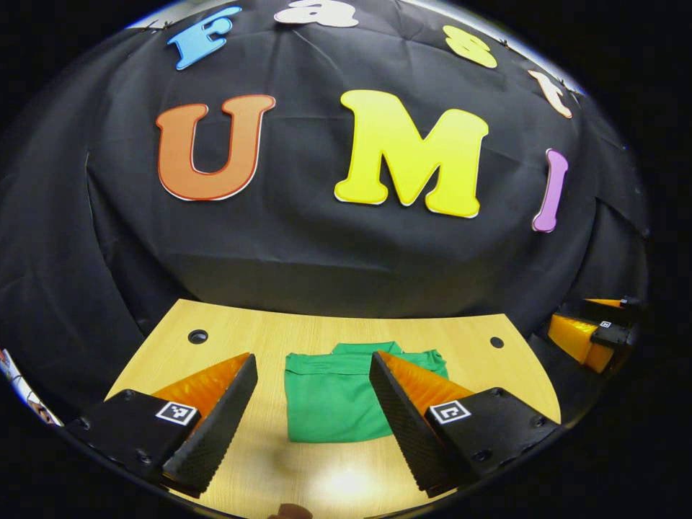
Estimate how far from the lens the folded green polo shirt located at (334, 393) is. 365 mm, roughly.
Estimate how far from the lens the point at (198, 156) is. 385 mm, roughly.
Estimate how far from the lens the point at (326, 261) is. 516 mm, roughly.
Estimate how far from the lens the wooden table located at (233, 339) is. 461 mm, roughly.
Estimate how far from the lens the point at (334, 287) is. 550 mm, roughly.
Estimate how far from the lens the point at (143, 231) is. 428 mm, roughly.
